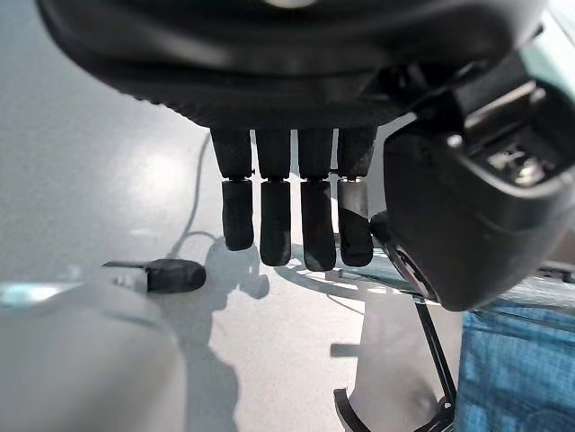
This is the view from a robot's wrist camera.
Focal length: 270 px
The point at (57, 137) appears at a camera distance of 0.504 meters.
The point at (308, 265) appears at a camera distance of 0.139 meters.
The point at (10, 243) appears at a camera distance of 0.470 meters.
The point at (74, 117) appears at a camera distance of 0.516 meters.
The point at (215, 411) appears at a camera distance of 0.551 meters.
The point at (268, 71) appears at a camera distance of 0.050 meters.
